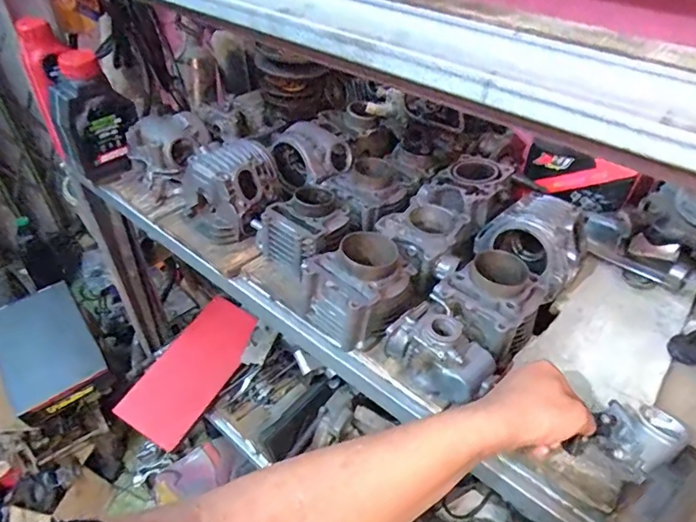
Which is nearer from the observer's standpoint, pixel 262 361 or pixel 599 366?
pixel 599 366

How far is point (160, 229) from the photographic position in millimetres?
725

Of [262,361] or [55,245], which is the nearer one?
[262,361]

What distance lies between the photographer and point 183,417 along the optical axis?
120.4cm

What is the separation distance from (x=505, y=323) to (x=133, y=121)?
0.65m

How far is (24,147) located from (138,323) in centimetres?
119.5

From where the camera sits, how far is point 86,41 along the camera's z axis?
2.819 feet

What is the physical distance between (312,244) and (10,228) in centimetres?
202.7

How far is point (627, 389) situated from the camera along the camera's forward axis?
0.53m

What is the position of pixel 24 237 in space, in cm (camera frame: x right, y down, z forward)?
(-135.4, -9.8, 202.1)

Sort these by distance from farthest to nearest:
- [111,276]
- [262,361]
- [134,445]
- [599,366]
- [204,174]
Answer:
[111,276] > [134,445] > [262,361] > [204,174] > [599,366]

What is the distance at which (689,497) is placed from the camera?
1.265ft

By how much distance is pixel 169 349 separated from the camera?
45.69 inches

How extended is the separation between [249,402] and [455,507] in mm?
499

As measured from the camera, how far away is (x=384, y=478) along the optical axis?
35.9cm

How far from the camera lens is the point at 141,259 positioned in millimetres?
1131

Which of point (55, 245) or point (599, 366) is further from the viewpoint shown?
point (55, 245)

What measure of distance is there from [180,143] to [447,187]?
41.0 centimetres

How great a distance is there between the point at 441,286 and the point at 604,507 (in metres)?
0.26

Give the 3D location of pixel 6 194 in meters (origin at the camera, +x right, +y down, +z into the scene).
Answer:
(-1.493, -0.292, 2.110)

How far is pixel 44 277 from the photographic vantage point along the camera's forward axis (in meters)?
2.05

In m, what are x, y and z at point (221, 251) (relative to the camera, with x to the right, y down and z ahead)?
(-0.184, -0.014, 0.698)

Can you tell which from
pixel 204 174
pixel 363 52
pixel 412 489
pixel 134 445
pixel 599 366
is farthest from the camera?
pixel 134 445
